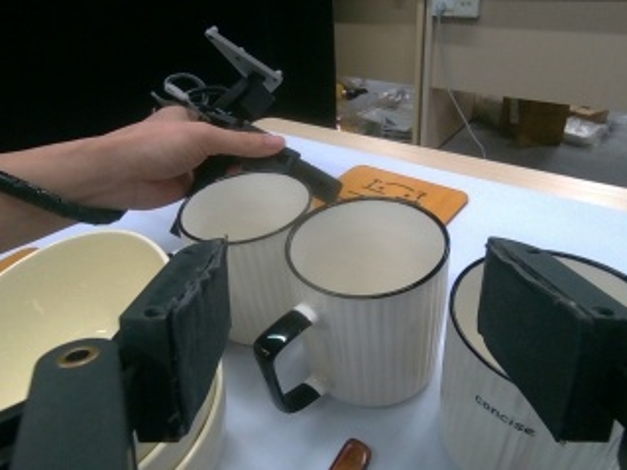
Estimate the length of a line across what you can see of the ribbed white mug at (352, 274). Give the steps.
True size ≈ 11.8 cm
Edge pixels: (345, 399), (357, 199)
Size in pixels = sqrt((357 - 345)^2 + (399 - 199)^2) = 200 px
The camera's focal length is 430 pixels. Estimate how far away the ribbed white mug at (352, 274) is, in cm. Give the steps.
Depth = focal length * true size / size in pixels = 430 * 11.8 / 200 = 25.4 cm
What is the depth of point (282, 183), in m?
0.304
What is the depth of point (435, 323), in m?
0.226
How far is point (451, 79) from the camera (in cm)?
168.9
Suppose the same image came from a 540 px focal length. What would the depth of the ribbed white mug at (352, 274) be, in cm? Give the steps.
Depth = focal length * true size / size in pixels = 540 * 11.8 / 200 = 31.9 cm
